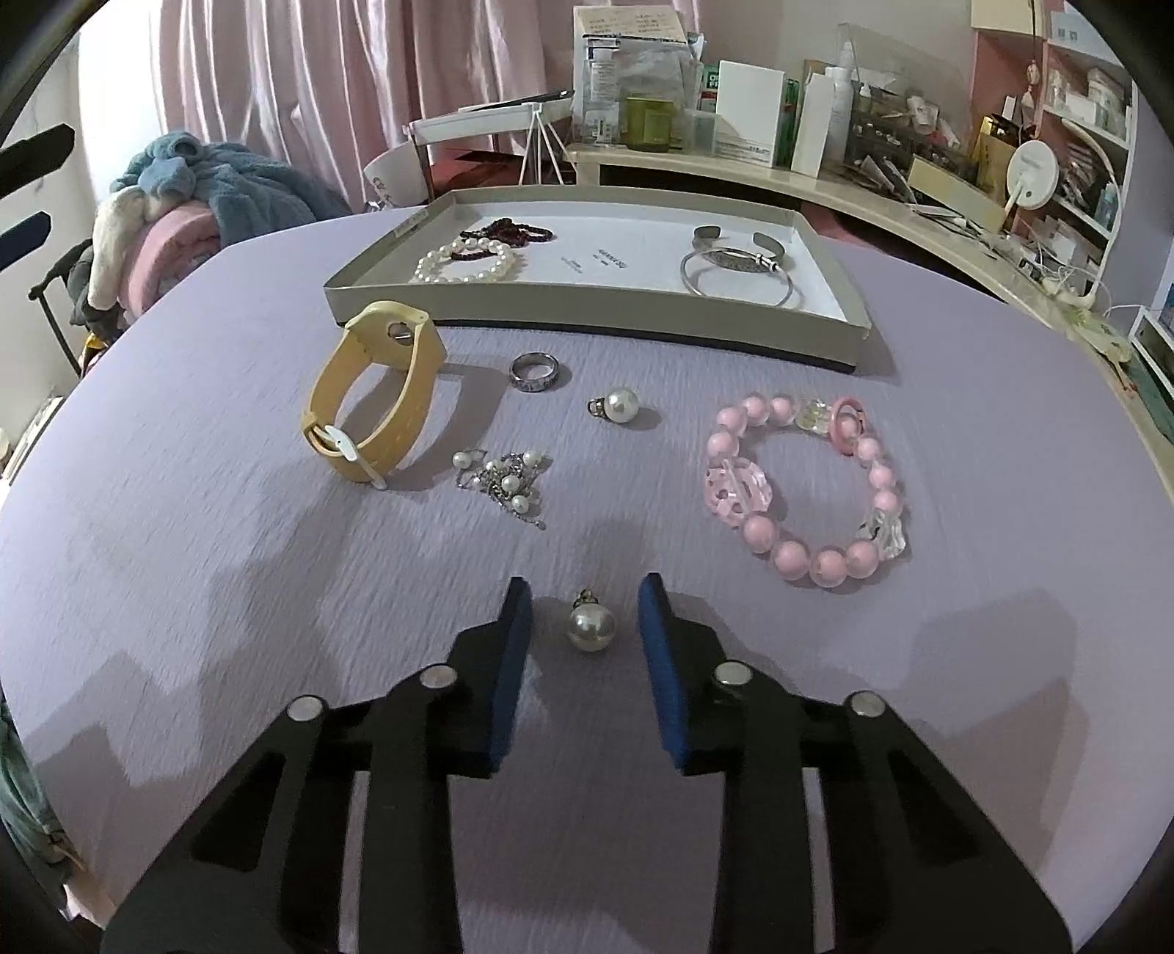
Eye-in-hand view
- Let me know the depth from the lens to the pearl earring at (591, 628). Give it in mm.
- 115 mm
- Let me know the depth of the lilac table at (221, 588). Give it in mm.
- 127 mm
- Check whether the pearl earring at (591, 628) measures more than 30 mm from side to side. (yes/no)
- No
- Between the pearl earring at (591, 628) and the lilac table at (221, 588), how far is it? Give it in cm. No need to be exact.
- 14 cm
